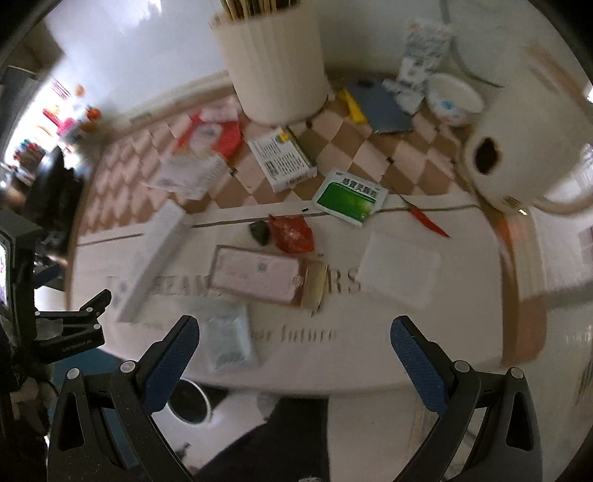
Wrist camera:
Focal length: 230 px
Question: Is there a white utensil holder in this image? (yes/no)
Answer: yes

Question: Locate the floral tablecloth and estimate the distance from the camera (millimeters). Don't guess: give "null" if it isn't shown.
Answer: null

Question: Need depth of the red crumpled wrapper at column 292, row 233 from the camera. Don't guess: give "null" if it isn't shown.
Answer: 269 mm

Question: Give a pixel on a pink packet, and its distance along the optical axis in millimeters. Don't guess: give "null" if it isn't shown.
Answer: column 259, row 276, 271 mm

Question: Depth estimate for the surface at column 196, row 316, please.
Answer: 272 mm

Question: what is distance of the green sachet to the camera
Don't guess: give "null" if it isn't shown.
Answer: 284 mm

